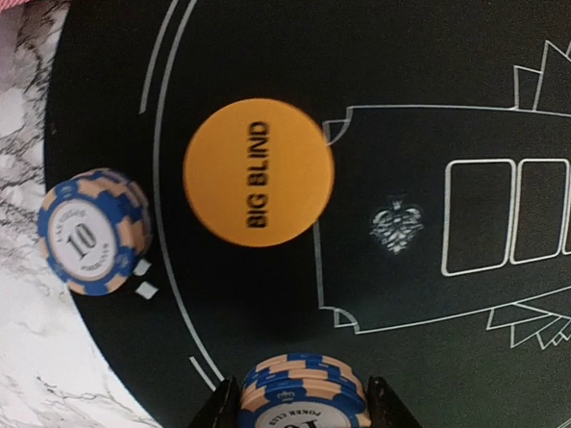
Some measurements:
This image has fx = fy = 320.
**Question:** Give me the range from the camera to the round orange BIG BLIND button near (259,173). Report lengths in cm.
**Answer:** 10.4 cm

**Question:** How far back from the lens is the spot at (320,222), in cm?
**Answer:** 11.2 cm

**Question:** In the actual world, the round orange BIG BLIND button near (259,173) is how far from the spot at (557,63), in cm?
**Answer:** 13.5 cm

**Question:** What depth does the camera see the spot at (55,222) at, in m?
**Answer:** 0.090 m

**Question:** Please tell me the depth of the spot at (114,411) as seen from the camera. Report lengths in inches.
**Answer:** 5.5 in

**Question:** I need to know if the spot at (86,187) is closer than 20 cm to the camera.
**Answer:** yes

